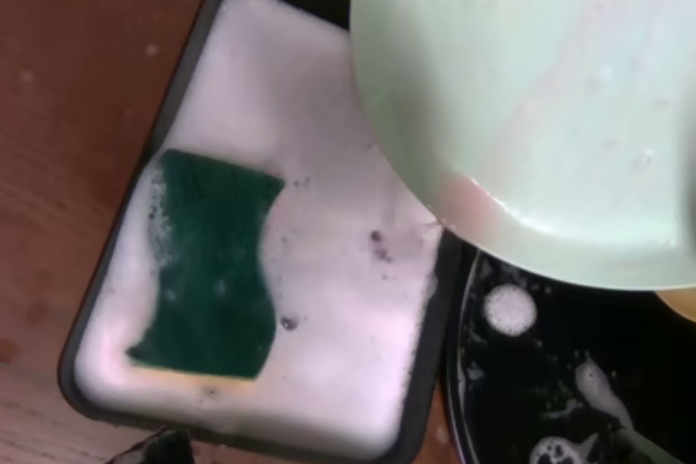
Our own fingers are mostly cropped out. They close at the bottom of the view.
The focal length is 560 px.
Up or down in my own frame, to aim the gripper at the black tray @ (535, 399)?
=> Shift down.
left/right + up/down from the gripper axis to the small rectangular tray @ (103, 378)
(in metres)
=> Shift 0.147 m left and 0.103 m down.
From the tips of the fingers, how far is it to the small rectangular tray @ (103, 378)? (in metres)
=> That's about 0.234 m.
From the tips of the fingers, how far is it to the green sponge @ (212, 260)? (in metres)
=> That's about 0.227 m.
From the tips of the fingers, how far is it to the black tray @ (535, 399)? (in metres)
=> That's about 0.309 m.
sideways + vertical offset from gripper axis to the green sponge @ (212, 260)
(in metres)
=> It's 0.099 m left and 0.058 m down.
